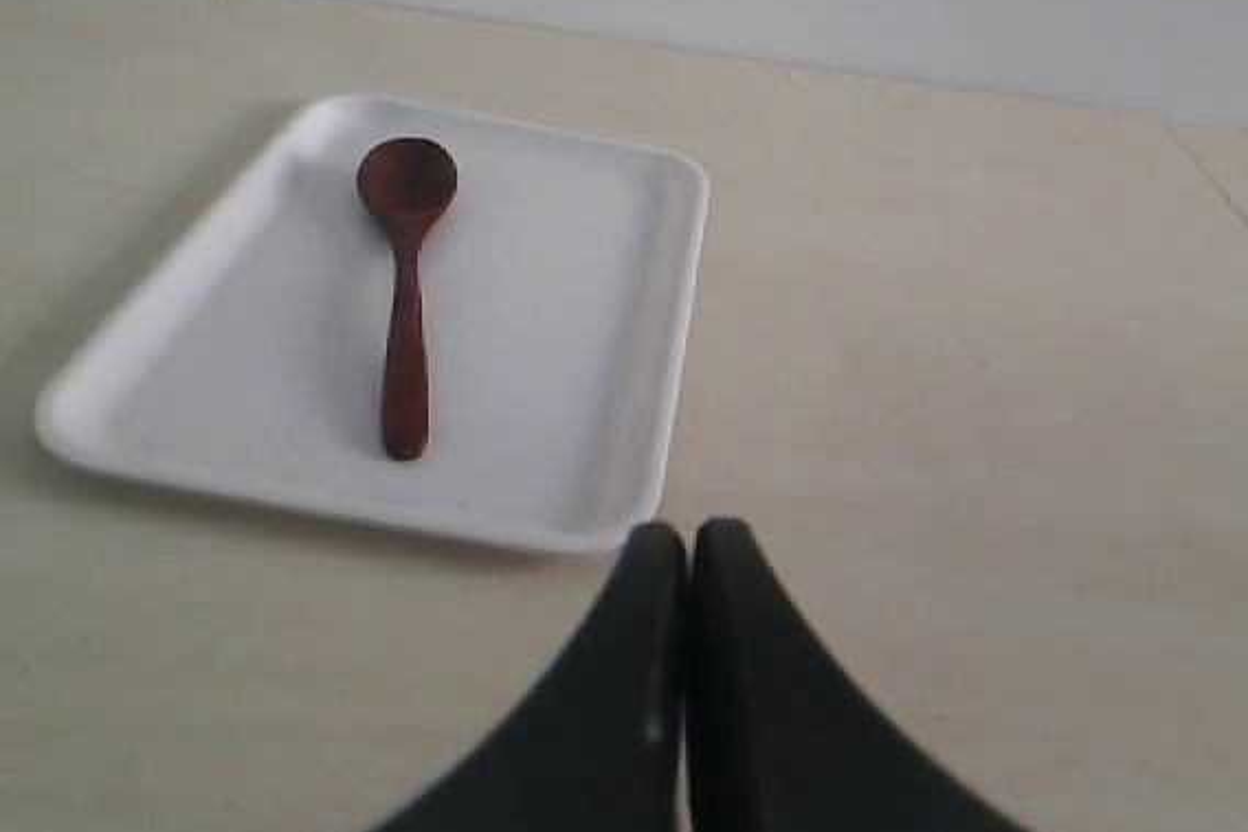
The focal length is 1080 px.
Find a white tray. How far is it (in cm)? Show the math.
Position in the image: (227, 383)
Opposite edges: (154, 271), (679, 365)
Size in pixels = sqrt((679 - 154)**2 + (365 - 271)**2) = 533 px
True size ~ 19.8 cm
Distance from the camera = focal length * true size / size in pixels = 1080 * 19.8 / 533 = 40.1 cm
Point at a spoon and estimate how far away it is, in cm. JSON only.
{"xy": [407, 178], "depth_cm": 47.9}
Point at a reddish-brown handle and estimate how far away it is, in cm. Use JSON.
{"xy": [407, 365], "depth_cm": 38.8}
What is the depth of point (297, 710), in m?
0.284
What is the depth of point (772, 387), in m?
0.423
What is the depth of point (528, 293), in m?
0.446
